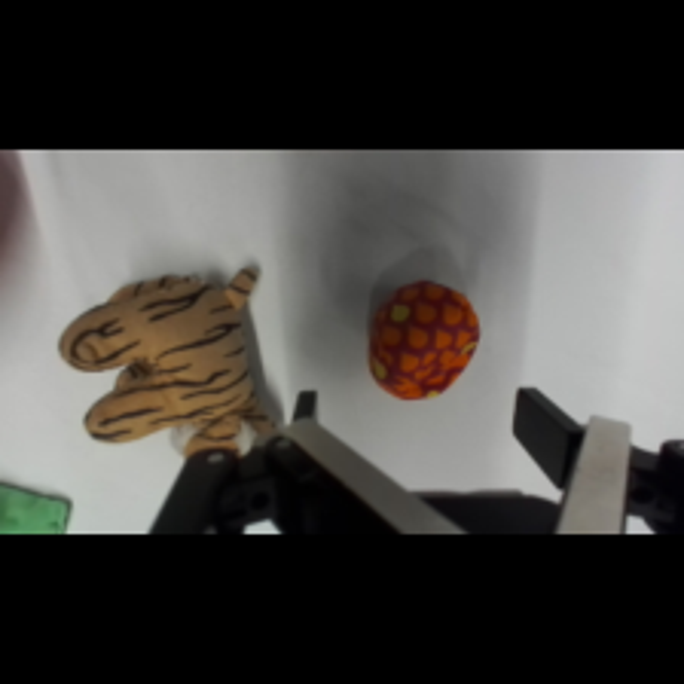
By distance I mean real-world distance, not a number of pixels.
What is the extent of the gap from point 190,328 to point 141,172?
102 mm

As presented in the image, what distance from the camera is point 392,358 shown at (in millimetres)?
188

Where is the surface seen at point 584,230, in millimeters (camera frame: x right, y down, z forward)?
(147, -71, 225)

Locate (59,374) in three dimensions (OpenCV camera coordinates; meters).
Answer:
(-0.186, 0.018, 0.242)

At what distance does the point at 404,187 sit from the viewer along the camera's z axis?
0.216 m

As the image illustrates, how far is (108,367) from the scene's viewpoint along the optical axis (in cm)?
17.1

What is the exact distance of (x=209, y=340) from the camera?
0.191m

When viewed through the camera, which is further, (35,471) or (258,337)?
(35,471)

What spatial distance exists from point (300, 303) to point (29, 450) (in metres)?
0.218

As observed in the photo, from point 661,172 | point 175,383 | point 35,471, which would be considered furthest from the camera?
point 35,471

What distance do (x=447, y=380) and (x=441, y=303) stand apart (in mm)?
43

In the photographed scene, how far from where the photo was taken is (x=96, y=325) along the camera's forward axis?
0.164m

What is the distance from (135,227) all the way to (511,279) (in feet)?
0.756

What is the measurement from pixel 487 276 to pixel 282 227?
13.0 cm

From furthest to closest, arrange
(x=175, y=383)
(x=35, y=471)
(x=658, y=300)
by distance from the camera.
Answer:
1. (x=35, y=471)
2. (x=658, y=300)
3. (x=175, y=383)

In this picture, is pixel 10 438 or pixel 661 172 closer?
pixel 661 172

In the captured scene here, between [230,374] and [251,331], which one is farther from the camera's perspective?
[251,331]

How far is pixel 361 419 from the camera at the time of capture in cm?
25.7

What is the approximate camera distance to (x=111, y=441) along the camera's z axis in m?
0.180

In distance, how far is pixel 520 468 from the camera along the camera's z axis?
272 mm

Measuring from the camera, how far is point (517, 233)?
0.224 meters

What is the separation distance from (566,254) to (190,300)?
222 millimetres

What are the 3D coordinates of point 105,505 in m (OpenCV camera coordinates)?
(-0.175, 0.117, 0.271)
